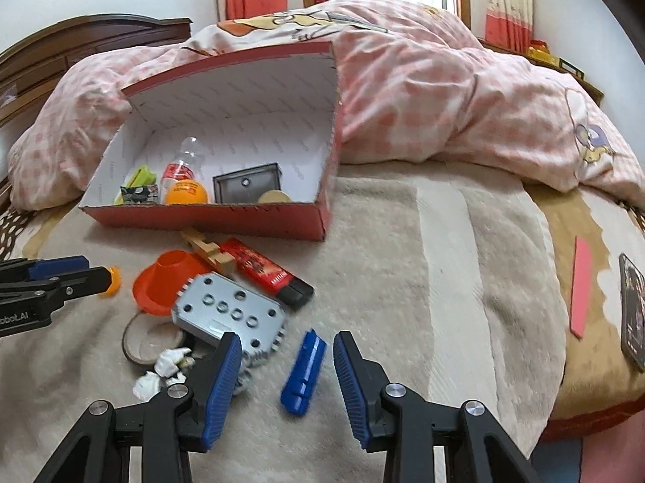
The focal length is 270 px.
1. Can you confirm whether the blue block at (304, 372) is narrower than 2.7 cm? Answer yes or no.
Yes.
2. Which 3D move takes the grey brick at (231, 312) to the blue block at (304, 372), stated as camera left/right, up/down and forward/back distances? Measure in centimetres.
right by 4.2, down by 2.8, back by 2.3
